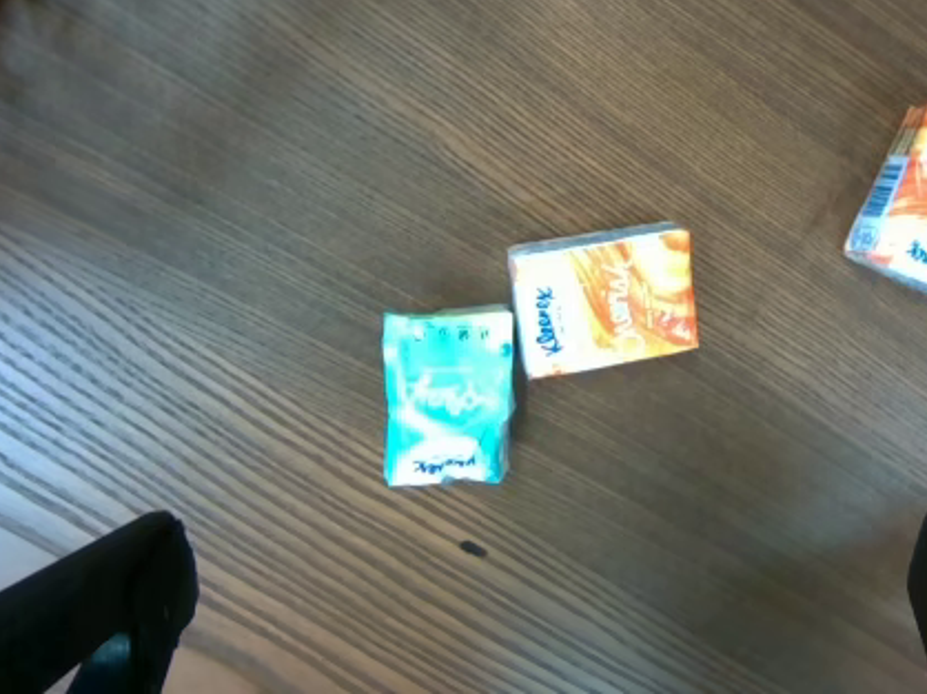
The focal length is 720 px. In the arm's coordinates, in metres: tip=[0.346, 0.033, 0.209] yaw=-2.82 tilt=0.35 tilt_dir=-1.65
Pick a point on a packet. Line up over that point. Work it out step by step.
Packet: pixel (451, 347)
Where the gripper would land: (484, 318)
Offset right in the image ~ -0.013 m
Offset up in the image ~ -0.010 m
Image right, in the arm's axes = (cos(yaw), sin(yaw)) = (cos(-2.82), sin(-2.82)) = (-0.949, -0.316)
Image up, in the arm's axes = (-sin(yaw), cos(yaw)) = (0.316, -0.949)
Move = offset right * image right + offset up * image up = -0.013 * (-0.949, -0.316) + (-0.010) * (0.316, -0.949) = (0.009, 0.014) m
New position = tip + move = (0.346, 0.033) + (0.009, 0.014) = (0.355, 0.047) m
Distance to move = sqrt(0.009**2 + 0.014**2) = 0.017 m
Already lined up (within 0.02 m)? 0.017 < 0.02, so yes
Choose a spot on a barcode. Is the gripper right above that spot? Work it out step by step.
Barcode: pixel (890, 176)
Where the gripper would land: (484, 318)
Offset right in the image ~ 0.176 m
Offset up in the image ~ 0.056 m
Image right, in the arm's axes = (cos(yaw), sin(yaw)) = (cos(-2.82), sin(-2.82)) = (-0.949, -0.316)
Image up, in the arm's axes = (-sin(yaw), cos(yaw)) = (0.316, -0.949)
Move = offset right * image right + offset up * image up = 0.176 * (-0.949, -0.316) + 0.056 * (0.316, -0.949) = (-0.149, -0.109) m
New position = tip + move = (0.346, 0.033) + (-0.149, -0.109) = (0.197, -0.076) m
Distance to move = sqrt((-0.149)**2 + (-0.109)**2) = 0.185 m
Lined up (within 0.02 m)? 0.185 >= 0.02, so no
